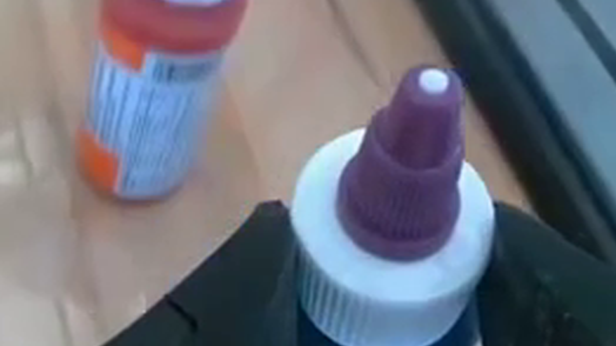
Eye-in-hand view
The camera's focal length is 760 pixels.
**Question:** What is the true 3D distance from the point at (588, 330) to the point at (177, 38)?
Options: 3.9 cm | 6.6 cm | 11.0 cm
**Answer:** 11.0 cm

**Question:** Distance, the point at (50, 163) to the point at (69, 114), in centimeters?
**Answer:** 1.9 cm

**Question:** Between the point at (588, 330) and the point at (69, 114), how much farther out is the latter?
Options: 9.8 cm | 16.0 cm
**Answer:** 16.0 cm

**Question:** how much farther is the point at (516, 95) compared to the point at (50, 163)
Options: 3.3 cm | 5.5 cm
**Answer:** 5.5 cm

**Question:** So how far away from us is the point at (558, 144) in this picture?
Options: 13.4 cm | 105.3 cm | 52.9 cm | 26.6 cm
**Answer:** 26.6 cm

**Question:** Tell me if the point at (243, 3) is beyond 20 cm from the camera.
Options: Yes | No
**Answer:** No

